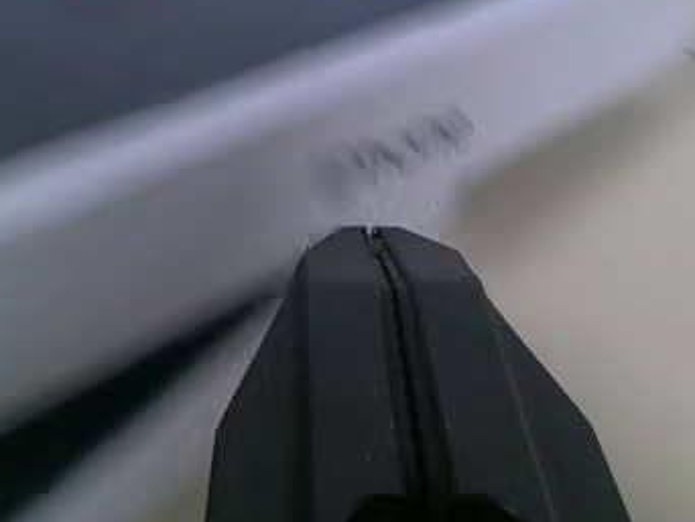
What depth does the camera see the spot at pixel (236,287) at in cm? 10 cm.
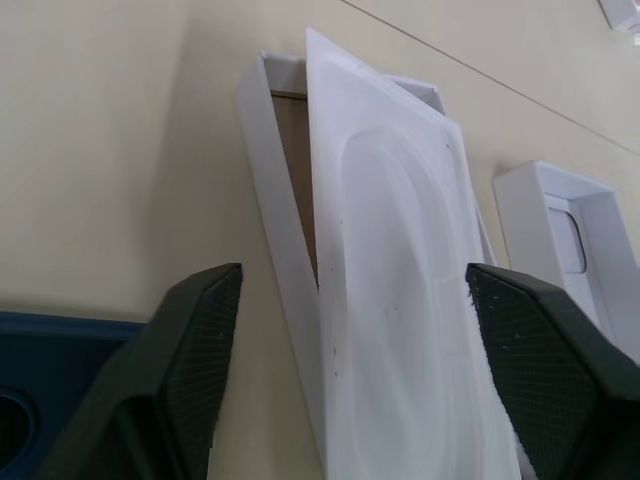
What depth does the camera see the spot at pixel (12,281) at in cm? 9 cm.
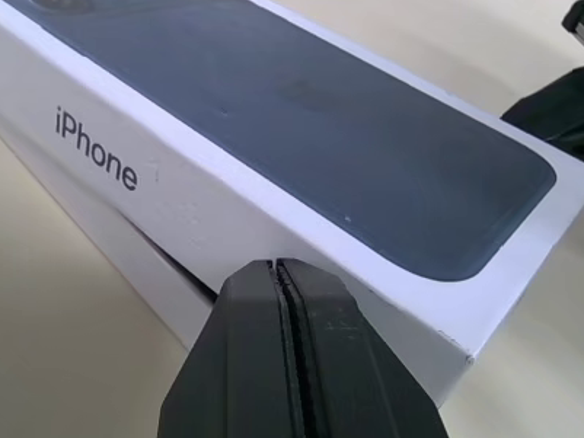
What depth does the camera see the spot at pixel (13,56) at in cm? 13 cm.
